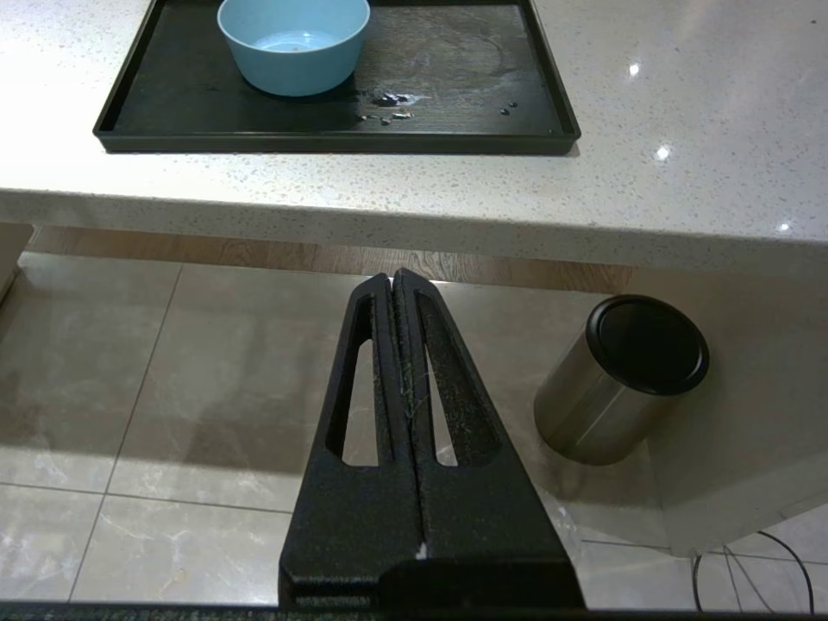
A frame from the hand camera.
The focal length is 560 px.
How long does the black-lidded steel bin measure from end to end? 14.5 inches
